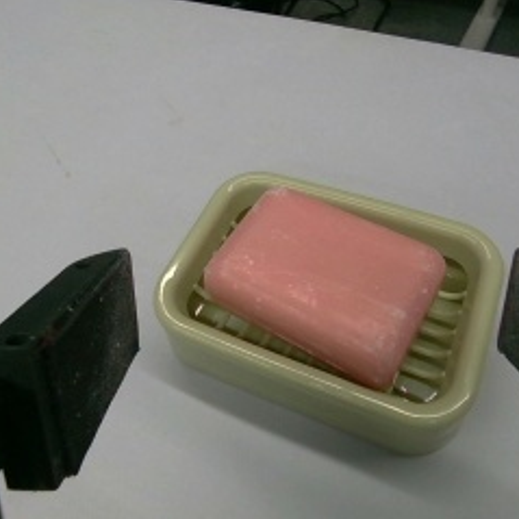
The width of the pink soap bar is 0.074 metres.
Relative to the camera, the pink soap bar sits at a depth of 0.166 metres.
